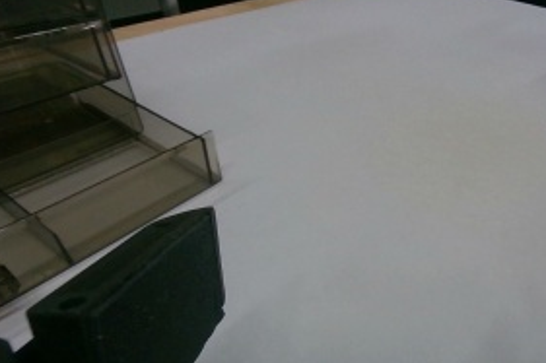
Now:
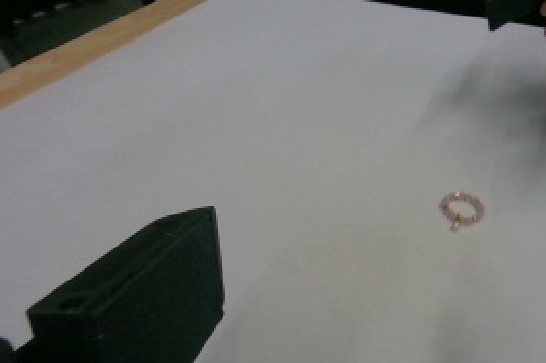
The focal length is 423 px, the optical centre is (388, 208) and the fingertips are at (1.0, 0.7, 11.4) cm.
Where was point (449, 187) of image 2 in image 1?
out of view
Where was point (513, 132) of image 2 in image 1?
out of view
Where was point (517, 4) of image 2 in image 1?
out of view
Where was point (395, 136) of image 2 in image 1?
[519, 79]
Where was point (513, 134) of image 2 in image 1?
out of view
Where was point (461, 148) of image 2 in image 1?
out of view
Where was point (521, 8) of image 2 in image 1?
out of view
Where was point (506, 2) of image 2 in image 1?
out of view
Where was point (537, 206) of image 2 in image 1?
out of view
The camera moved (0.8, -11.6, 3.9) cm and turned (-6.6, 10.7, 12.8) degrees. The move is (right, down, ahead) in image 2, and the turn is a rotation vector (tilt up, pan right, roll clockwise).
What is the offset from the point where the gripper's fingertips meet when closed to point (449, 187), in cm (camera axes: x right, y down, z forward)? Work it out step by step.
Match in image 1: out of view, so can't triangulate
Estimated depth ≈ 28.9 cm
Right of the camera = (x - centre x) * depth / focal length = (449 - 388) * 28.9 / 423 = 4.2 cm
Down from the camera = (y - centre y) * depth / focal length = (187 - 208) * 28.9 / 423 = -1.4 cm
From the fingertips = (right, down, depth) - fingertips = (4.2, -1.4, 28.9) - (1.0, 0.7, 11.4) = (3.2, -2.1, 17.5) cm
Between the fingers? no
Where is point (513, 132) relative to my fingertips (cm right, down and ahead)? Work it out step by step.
Match in image 1: out of view, so can't triangulate
Estimated depth ≈ 33.9 cm
Right of the camera = (x - centre x) * depth / focal length = (513 - 388) * 33.9 / 423 = 10.0 cm
Down from the camera = (y - centre y) * depth / focal length = (132 - 208) * 33.9 / 423 = -6.1 cm
From the fingertips = (right, down, depth) - fingertips = (10.0, -6.1, 33.9) - (1.0, 0.7, 11.4) = (9.0, -6.8, 22.5) cm
Between the fingers? no
